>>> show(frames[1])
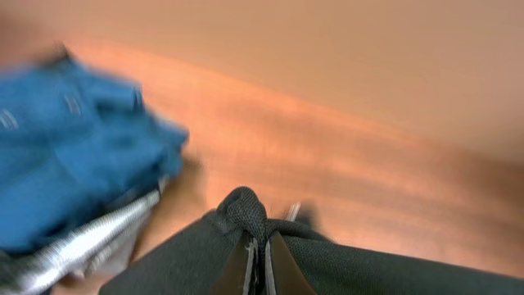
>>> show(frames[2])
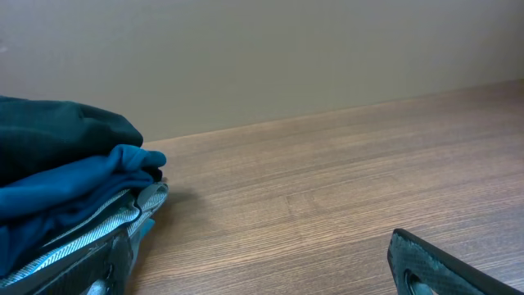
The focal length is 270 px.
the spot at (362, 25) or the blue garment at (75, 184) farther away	The spot at (362, 25).
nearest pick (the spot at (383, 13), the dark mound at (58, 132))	The dark mound at (58, 132).
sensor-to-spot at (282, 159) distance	48.1 centimeters.
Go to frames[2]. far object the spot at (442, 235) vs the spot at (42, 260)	The spot at (442, 235).
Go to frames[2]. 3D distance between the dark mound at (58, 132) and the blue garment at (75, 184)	5.4 centimeters.
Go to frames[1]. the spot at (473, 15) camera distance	44.2 centimeters.
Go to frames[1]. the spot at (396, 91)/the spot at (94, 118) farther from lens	The spot at (396, 91).
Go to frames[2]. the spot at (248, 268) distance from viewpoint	29.1 centimeters.
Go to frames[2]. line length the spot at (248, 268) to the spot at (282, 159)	22.6 centimeters.
